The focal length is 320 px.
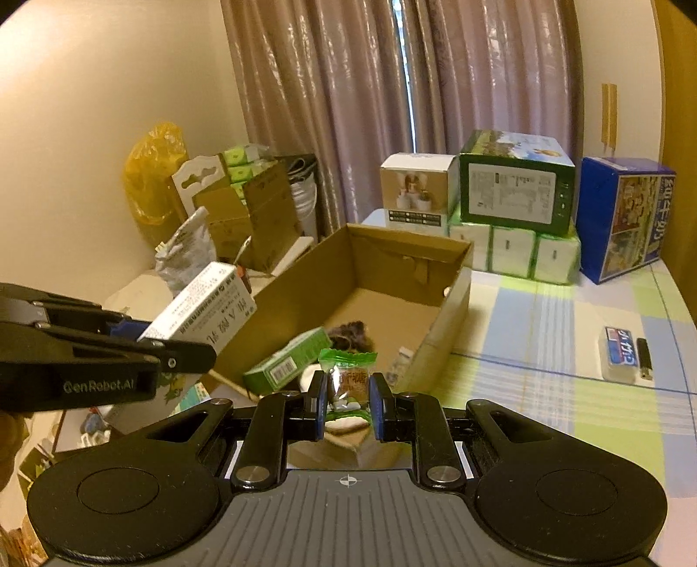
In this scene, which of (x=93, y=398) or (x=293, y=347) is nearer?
(x=93, y=398)

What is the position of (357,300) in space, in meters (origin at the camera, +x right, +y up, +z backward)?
(0.017, 0.003, -0.574)

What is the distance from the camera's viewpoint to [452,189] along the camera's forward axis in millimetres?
589

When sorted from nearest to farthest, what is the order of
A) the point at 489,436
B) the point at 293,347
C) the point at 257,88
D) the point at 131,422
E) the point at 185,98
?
the point at 489,436
the point at 131,422
the point at 293,347
the point at 185,98
the point at 257,88

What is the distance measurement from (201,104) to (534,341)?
78.48 inches

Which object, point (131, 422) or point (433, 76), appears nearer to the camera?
point (131, 422)

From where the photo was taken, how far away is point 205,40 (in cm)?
135.0

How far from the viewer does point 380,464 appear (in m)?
0.278

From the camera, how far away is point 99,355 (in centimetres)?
10.3

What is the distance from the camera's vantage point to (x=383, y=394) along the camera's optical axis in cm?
10.8

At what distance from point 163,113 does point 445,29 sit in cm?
146.8

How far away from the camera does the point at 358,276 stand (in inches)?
23.12

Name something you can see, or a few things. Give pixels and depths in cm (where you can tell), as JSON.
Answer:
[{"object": "small green-wrapped candy", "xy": [348, 378], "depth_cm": 14.0}, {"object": "black lighter", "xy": [644, 354]}]

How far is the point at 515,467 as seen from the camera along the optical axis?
0.180ft

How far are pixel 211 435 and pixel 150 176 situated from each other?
5.131ft

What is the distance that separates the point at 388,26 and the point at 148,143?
125.8 centimetres

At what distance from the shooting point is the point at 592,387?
34.5 cm

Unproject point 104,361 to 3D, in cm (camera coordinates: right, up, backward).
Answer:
(-9.1, -2.2, -9.6)
